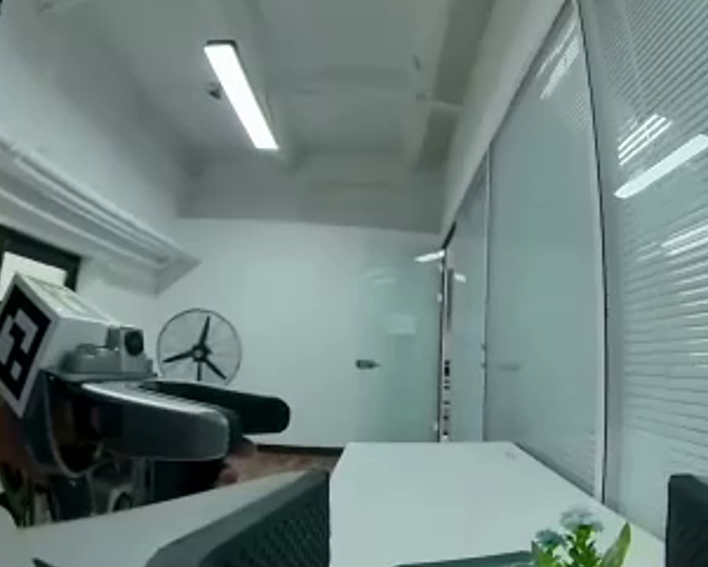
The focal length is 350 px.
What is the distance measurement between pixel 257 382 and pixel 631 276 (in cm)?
339.6

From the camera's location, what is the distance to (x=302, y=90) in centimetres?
289.6

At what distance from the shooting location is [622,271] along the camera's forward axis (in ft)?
1.911

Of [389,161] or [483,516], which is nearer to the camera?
[483,516]

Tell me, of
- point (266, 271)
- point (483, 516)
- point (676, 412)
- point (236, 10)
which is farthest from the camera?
point (266, 271)

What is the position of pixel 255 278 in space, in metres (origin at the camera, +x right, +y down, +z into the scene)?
(-0.964, -0.047, 3.679)

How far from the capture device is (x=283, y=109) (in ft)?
10.430

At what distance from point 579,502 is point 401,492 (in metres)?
0.390

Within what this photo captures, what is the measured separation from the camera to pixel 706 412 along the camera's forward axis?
322 millimetres

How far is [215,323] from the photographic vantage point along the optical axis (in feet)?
10.968

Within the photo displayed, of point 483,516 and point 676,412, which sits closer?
point 676,412

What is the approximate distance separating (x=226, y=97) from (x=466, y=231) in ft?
6.142

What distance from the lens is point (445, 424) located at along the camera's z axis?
296.6cm

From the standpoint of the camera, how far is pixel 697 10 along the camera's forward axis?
331 millimetres

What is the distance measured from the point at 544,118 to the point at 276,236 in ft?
9.962

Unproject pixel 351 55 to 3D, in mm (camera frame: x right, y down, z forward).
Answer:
(-118, -1651, 2471)

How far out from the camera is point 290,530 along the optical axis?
74 mm

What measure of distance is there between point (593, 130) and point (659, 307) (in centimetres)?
49.7

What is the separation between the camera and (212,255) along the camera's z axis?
3.791m

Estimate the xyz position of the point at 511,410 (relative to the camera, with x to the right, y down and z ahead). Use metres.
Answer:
(0.566, 0.490, 1.206)

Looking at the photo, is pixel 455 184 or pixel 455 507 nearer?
pixel 455 507

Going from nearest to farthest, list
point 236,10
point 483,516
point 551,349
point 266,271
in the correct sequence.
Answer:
point 483,516 < point 551,349 < point 236,10 < point 266,271

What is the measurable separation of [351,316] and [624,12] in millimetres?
3142
